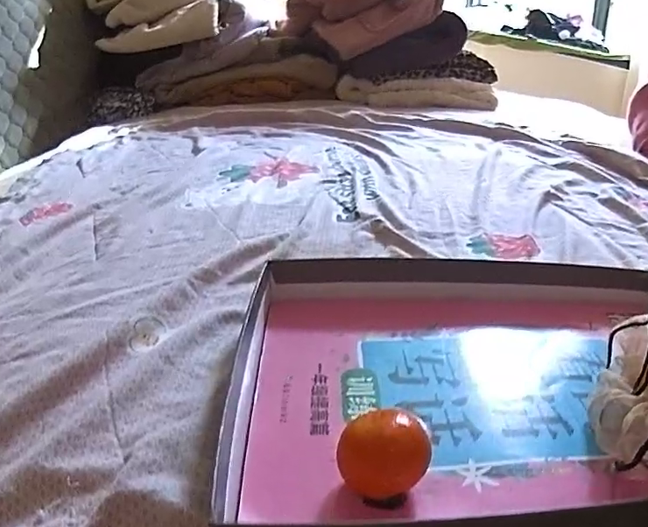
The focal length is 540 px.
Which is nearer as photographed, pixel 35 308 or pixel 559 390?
pixel 559 390

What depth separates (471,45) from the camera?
2.719 m

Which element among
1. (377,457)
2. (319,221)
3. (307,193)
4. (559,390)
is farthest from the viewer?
(307,193)

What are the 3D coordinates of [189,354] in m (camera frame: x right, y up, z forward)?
(-0.081, -0.051, 0.315)

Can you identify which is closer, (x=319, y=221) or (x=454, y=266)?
(x=454, y=266)

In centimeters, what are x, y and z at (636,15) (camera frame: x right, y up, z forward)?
(173.3, 165.2, 266.5)

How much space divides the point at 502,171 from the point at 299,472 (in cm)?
54.7

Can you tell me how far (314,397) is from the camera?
0.276 metres

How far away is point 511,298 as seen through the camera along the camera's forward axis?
372mm

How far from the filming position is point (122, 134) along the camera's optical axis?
89.7cm

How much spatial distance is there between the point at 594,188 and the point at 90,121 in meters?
1.110

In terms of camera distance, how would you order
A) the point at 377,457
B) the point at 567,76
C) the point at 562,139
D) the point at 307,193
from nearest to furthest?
the point at 377,457 < the point at 307,193 < the point at 562,139 < the point at 567,76

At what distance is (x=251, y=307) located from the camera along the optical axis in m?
0.308

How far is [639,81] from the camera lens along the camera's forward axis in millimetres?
2567

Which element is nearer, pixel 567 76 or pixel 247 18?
pixel 247 18

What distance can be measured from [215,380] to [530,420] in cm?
17.1

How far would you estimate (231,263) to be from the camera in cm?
42.0

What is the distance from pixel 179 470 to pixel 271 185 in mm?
408

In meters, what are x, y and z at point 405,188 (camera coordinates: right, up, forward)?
(0.086, 0.084, 0.592)

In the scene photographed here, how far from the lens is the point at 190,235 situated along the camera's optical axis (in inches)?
18.92

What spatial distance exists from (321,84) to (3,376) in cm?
111.0

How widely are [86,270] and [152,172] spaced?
0.872 ft

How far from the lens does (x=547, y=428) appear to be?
0.243 metres
